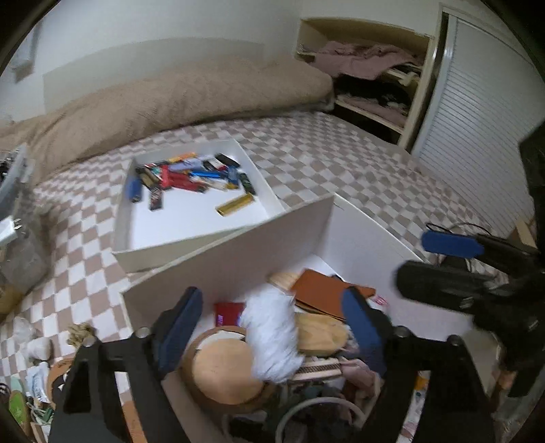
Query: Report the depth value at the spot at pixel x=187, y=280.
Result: About 17.7 cm.
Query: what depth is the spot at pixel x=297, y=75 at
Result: About 77.5 cm.
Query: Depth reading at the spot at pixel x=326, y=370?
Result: About 17.0 cm.
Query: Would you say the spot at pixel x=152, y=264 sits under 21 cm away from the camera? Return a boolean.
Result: False
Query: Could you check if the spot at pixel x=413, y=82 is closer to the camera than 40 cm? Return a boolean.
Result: False
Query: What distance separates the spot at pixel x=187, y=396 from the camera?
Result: About 13.0 cm.
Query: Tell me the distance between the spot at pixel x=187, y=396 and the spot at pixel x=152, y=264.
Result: About 19.5 cm.
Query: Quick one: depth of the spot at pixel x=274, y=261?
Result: About 26.2 cm.
